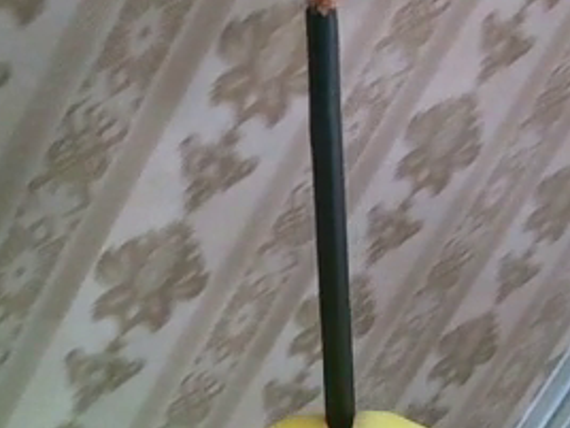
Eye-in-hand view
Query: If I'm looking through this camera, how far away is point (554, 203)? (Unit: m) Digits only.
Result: 0.597
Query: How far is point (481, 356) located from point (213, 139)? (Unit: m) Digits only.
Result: 0.323
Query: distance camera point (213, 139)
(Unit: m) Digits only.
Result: 0.432
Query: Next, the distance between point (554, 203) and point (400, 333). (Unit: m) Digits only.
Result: 0.147
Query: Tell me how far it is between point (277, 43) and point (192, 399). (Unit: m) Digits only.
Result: 0.228
